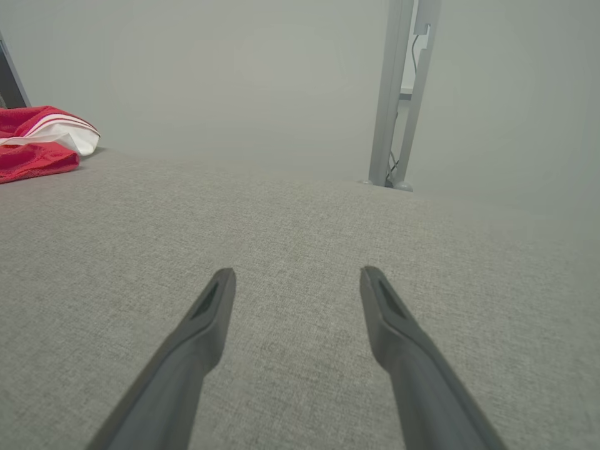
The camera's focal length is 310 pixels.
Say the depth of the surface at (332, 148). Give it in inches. Estimated at 24.3 in.
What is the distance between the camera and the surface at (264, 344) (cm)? Looks like 14.0 cm.
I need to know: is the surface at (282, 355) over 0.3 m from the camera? nope
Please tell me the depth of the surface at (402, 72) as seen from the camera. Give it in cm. The depth is 50.9 cm.
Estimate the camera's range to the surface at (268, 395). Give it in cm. 12.0 cm or so.
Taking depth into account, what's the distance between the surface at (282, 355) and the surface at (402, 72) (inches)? Approximately 20.3 in.
